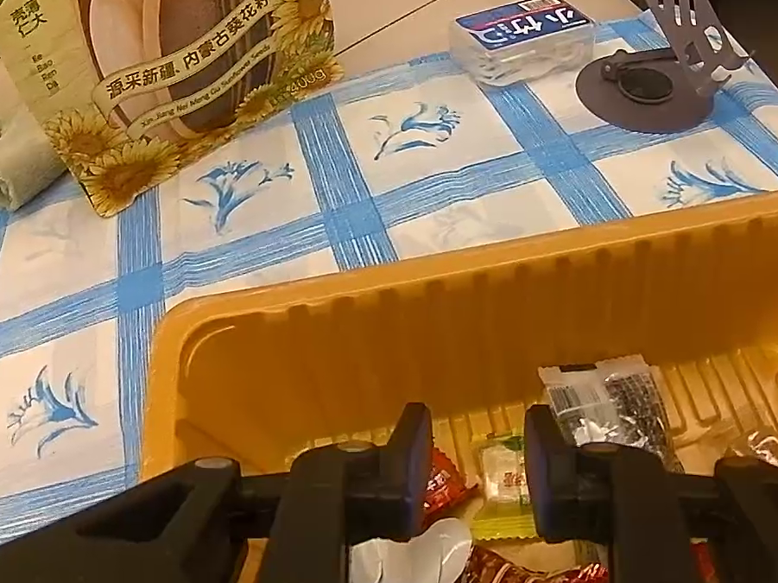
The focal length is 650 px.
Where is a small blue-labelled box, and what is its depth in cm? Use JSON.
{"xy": [522, 34], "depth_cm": 38.6}
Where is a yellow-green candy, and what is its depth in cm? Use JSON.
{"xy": [503, 489], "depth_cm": 21.9}
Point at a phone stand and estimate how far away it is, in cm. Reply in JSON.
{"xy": [657, 79], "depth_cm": 39.6}
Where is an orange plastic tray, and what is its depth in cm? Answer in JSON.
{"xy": [497, 303], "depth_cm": 22.4}
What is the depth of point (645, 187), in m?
0.335
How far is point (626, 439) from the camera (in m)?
0.215
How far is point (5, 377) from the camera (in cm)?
26.7
